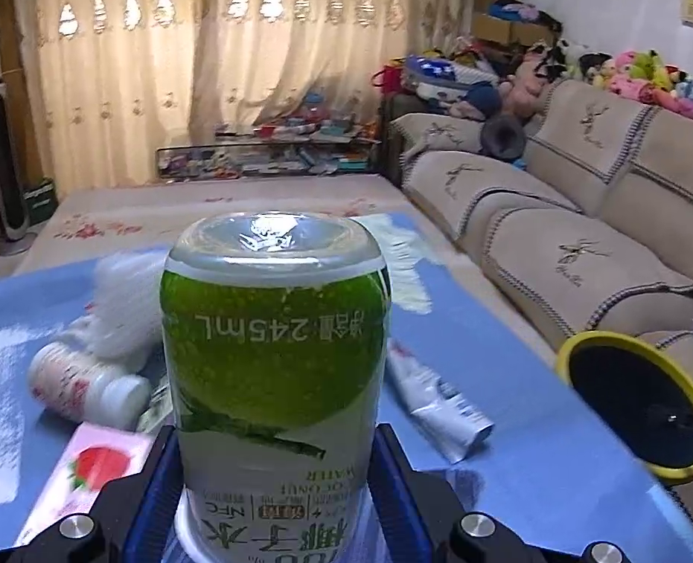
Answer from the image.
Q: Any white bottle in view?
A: yes
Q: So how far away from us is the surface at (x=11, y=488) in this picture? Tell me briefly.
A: I'd say 0.217 m.
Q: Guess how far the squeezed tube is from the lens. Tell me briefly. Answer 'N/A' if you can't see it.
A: It's about 0.324 m away.
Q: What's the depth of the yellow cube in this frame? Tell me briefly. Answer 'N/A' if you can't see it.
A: N/A
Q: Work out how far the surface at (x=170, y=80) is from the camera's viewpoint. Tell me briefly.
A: Around 2.477 m.
